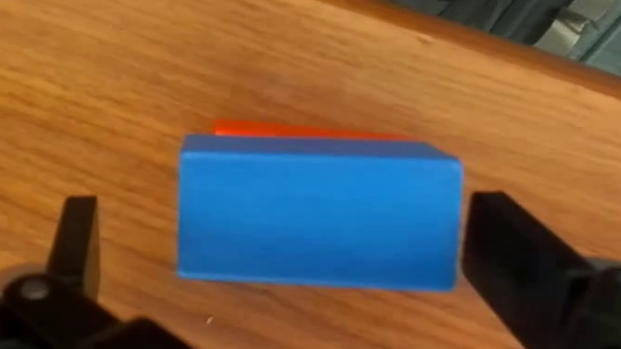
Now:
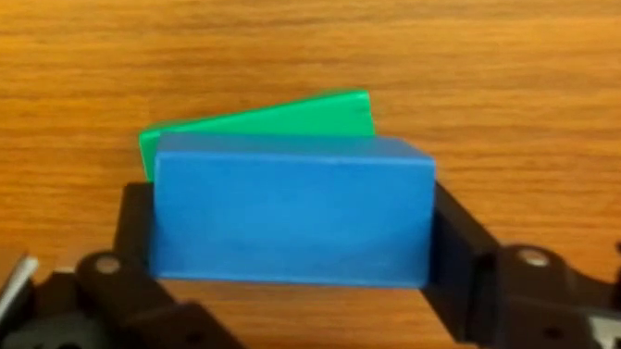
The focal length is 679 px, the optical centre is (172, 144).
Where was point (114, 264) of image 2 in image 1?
on the gripper
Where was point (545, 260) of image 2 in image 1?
on the gripper
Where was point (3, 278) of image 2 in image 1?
on the gripper
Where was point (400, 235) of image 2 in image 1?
moved
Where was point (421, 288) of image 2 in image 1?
on the gripper
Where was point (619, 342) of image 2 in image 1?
on the gripper
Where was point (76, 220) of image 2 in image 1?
out of view
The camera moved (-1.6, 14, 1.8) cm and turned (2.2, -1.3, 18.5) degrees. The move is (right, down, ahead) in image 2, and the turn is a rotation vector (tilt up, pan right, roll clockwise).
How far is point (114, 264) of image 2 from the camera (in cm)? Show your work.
Same point in image 1: it moves with the camera, so can't triangulate
Depth ≈ 12.1 cm
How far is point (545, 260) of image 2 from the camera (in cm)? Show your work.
Same point in image 1: it moves with the camera, so can't triangulate
Depth ≈ 12.2 cm
